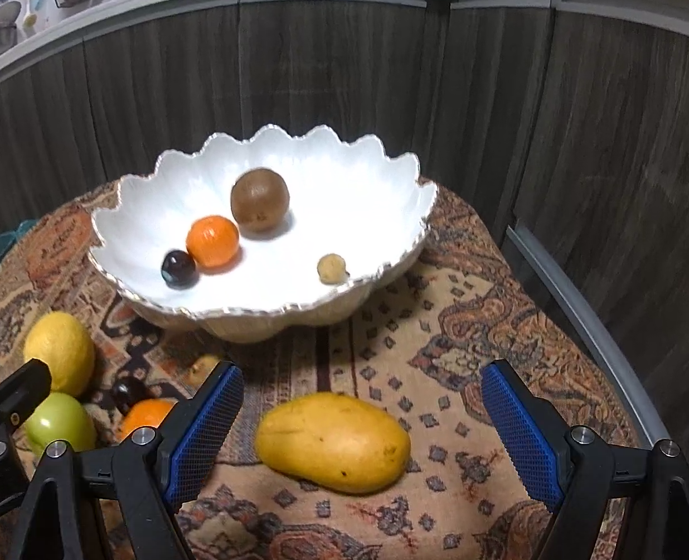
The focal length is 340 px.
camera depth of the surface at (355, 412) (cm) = 15.3
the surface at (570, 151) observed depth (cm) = 31.4
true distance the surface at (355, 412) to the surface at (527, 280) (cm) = 38.7
